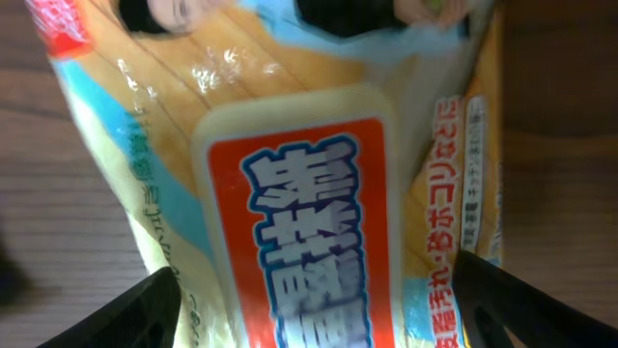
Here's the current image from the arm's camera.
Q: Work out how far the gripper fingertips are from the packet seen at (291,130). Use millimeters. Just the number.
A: 51
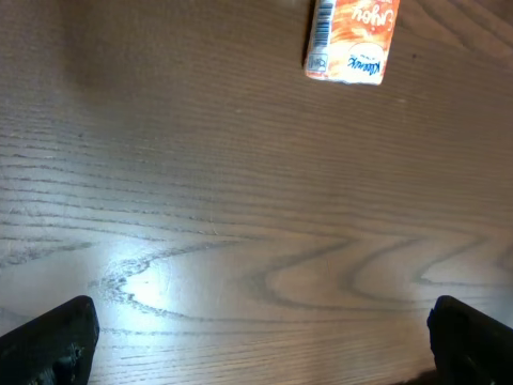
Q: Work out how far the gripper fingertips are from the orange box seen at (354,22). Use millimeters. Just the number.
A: 199
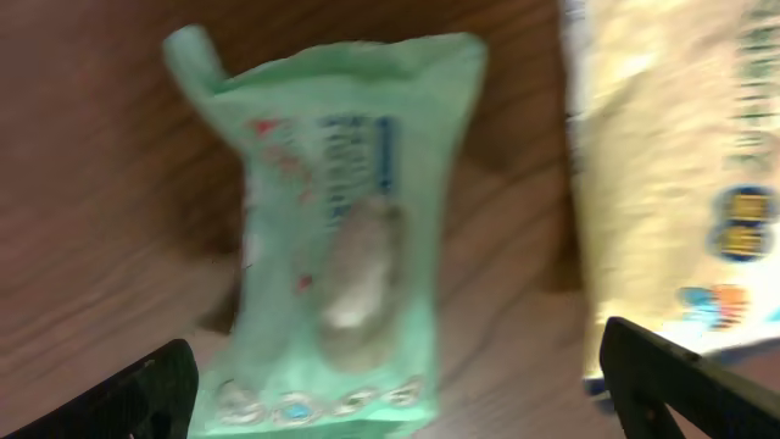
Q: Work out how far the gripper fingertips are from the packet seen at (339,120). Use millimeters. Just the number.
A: 63
